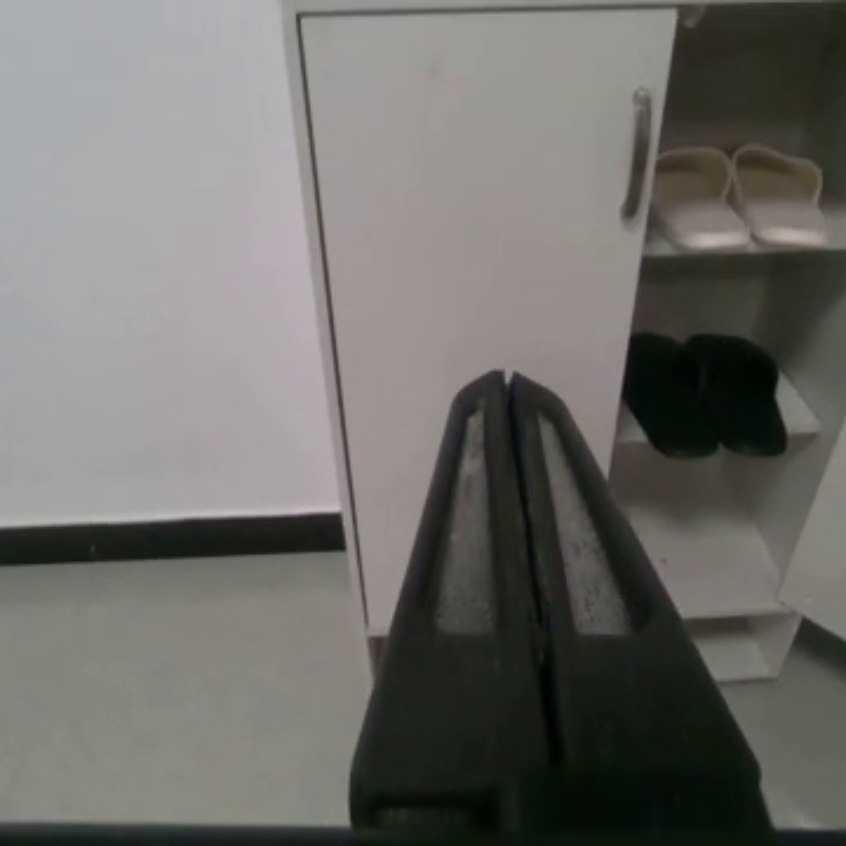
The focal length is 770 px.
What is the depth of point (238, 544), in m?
1.220
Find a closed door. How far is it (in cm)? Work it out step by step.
Position in the image: (482, 259)
Edge pixels: (330, 326), (631, 318)
Size in pixels = √((631 − 330)² + (326 − 318)²) = 301 px
True size ≈ 27.1 cm
Distance from the camera = focal length × true size ÷ size in pixels = 770 × 27.1 ÷ 301 = 69.3 cm
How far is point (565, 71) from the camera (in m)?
0.572
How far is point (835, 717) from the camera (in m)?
1.038
